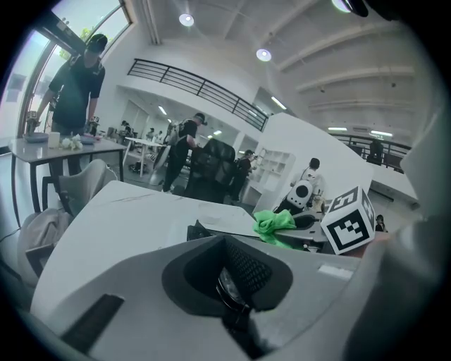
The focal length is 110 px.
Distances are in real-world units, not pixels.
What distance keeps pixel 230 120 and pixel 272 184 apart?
2.82 metres

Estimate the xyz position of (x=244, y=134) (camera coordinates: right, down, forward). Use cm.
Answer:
(80.0, -193.0, 405.3)

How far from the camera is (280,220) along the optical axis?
0.704ft

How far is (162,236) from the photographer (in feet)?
0.76

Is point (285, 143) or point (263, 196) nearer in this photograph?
point (263, 196)

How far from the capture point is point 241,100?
143.14 inches

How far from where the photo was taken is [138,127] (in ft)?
13.34

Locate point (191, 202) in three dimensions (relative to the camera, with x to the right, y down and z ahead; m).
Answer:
(-0.148, 0.093, 0.464)

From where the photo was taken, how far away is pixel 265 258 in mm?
64

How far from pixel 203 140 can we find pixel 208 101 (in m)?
2.30

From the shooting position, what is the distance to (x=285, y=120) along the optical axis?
323.8 cm

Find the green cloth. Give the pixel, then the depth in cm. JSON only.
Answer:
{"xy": [275, 224], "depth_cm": 21.5}

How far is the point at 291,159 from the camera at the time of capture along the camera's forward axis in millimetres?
2523

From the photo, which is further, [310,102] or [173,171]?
[310,102]

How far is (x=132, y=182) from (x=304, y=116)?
25.063 feet

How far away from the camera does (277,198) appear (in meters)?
2.67

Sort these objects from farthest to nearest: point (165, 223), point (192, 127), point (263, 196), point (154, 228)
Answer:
point (263, 196), point (192, 127), point (165, 223), point (154, 228)

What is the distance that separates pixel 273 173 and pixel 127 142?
474.8 centimetres
